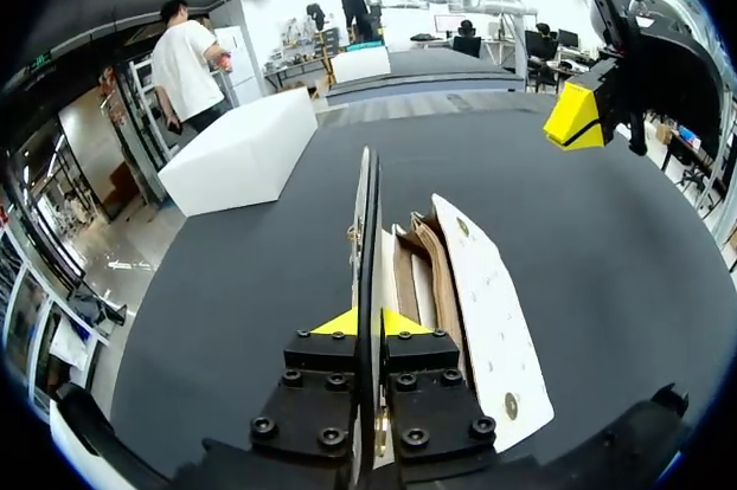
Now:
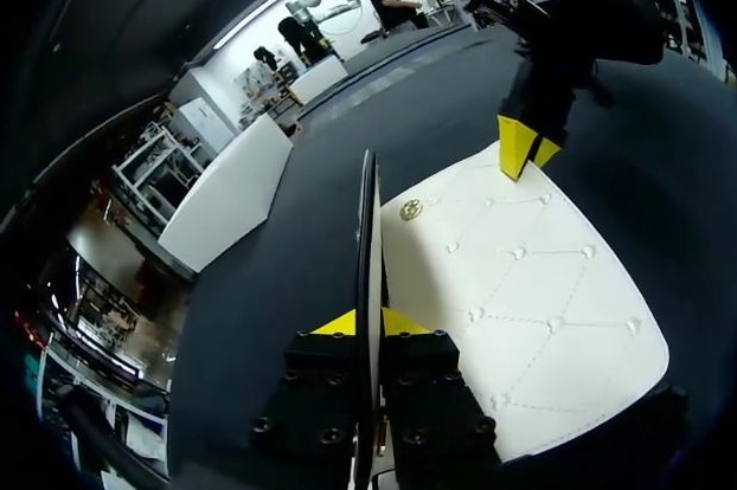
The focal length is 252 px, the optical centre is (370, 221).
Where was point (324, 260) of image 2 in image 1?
[331, 272]
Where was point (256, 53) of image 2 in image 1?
[309, 8]
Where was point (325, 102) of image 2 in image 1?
[359, 92]
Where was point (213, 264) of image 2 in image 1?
[208, 216]
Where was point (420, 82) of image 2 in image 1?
[460, 125]
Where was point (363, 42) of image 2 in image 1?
[413, 39]
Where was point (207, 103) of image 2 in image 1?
[243, 35]
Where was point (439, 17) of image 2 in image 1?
[493, 49]
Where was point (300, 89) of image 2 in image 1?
[339, 66]
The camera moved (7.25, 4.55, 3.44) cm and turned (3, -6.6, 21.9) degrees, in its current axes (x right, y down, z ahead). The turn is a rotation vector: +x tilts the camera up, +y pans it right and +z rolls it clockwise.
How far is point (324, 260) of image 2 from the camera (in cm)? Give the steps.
Same point in image 1: (331, 272)
Lens distortion: small
With the camera's turn undone = (331, 272) rotated by (-3, 6.6, -21.9) degrees = (384, 291)
Parallax in x = 384 - 324 = 60 px
Pixels from centre = 384 - 370 = 14 px
Depth = (focal length · move right - pixels from centre · move ahead) / parallax = (252 · 7.25 - 14 · 3.44) / 60 = (1827 - 48.16) / 60 = 1778.84 / 60 = 29.6 cm
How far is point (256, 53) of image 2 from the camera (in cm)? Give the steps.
Same point in image 1: (309, 8)
Lens distortion: too large to triangulate
Depth ≈ 393.6 cm
